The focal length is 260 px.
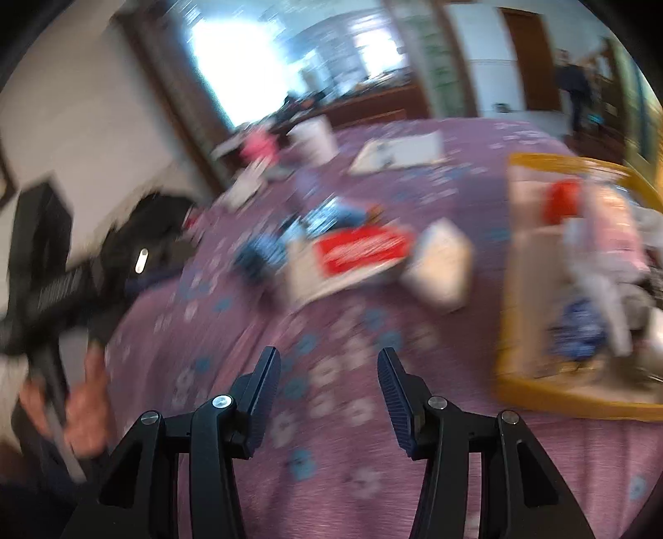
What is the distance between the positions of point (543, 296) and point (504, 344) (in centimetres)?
8.7

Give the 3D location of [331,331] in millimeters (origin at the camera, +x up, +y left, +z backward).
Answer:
(-39, -4, -215)

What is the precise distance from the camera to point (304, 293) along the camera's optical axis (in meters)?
0.202

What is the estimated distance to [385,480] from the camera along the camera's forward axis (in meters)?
0.115

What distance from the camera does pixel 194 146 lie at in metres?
1.402

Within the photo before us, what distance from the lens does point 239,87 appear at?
4.004ft

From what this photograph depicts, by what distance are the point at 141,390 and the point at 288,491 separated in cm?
24.5

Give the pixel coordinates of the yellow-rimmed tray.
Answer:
[539, 390]

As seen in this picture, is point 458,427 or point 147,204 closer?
point 458,427

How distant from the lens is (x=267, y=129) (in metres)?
1.178

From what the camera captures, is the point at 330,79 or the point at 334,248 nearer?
the point at 334,248

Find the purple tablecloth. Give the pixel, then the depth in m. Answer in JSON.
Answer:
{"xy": [373, 477], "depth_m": 0.119}

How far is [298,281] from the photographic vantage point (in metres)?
0.204

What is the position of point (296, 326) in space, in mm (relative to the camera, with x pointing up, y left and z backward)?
(-38, 28, -233)

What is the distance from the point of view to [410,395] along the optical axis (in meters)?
0.079

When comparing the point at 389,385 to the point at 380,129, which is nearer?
the point at 389,385

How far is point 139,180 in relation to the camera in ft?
4.149

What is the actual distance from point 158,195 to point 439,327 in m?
1.690

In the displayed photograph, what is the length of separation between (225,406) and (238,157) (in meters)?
1.612
